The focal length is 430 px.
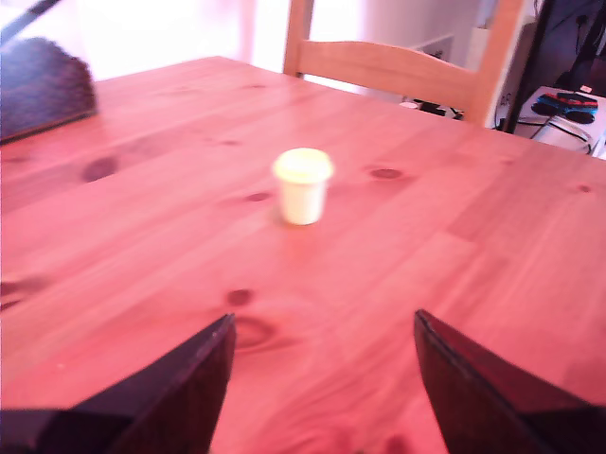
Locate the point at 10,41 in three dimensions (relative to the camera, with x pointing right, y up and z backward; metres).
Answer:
(-0.241, 0.154, -0.355)

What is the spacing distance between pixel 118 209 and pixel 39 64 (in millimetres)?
185

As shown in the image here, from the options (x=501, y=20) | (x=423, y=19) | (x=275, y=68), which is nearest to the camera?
(x=501, y=20)

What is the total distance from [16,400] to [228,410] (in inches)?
3.50

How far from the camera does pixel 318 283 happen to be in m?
0.242

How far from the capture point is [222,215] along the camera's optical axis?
297mm

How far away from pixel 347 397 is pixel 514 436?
0.114m

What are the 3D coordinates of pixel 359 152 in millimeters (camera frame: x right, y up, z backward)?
(51, 66, -381)

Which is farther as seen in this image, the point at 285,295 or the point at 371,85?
the point at 371,85

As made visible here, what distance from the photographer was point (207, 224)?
287mm

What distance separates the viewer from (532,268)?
25.7 centimetres

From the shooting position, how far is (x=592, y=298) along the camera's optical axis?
23.6 centimetres

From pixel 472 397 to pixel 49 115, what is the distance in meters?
0.429

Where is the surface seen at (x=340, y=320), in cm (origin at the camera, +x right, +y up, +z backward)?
(2.0, -4.8, -22.0)

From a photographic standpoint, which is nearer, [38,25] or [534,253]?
[534,253]

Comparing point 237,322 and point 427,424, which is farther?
point 237,322

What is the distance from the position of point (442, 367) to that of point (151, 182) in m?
0.278

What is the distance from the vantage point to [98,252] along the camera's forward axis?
0.855 feet

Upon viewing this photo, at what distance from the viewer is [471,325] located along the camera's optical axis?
219 mm

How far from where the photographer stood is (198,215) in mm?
296

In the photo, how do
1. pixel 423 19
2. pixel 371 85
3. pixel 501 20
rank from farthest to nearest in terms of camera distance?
pixel 423 19 → pixel 371 85 → pixel 501 20

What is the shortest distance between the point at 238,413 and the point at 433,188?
0.741 feet

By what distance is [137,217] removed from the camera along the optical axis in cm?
29.2
